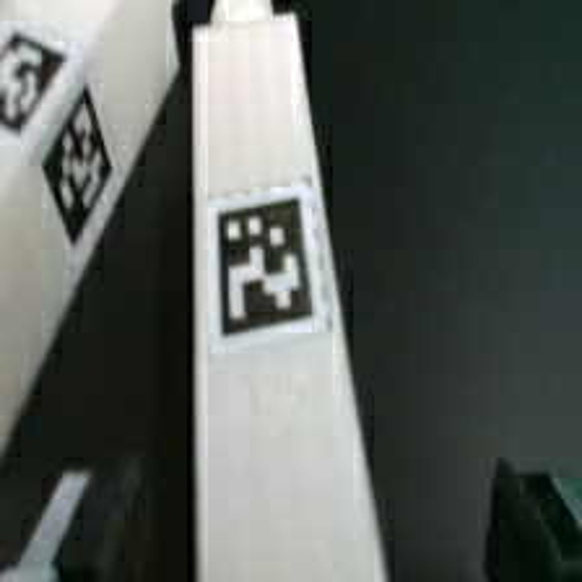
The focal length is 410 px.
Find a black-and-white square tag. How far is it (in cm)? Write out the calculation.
Location: (76, 167)
Edges: (49, 149), (106, 180)
Size in pixels = sqrt((106 - 49)**2 + (180 - 149)**2) = 65 px
Actual size ~ 1.9 cm
Distance from the camera = focal length * actual size / size in pixels = 410 * 1.9 / 65 = 12.0 cm
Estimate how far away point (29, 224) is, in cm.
10.8
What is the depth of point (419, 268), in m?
0.128
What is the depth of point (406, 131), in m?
0.150
